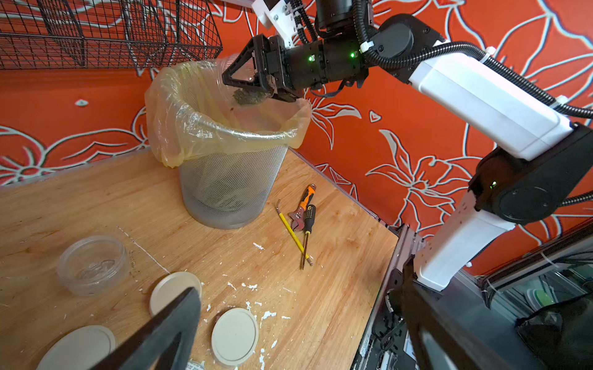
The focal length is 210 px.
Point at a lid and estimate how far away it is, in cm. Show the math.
Pixel: (235, 333)
Edges: (213, 329), (256, 345)
Span in pixels = sqrt((256 - 213)^2 + (345 - 329)^2) = 46 px
Actual span ≈ 8.0 cm
Distance = focal length * actual span / span in pixels = 210 * 8.0 / 46 = 36.5 cm
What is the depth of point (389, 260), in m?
0.624
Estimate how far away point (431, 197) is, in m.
0.691
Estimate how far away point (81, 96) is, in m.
0.443
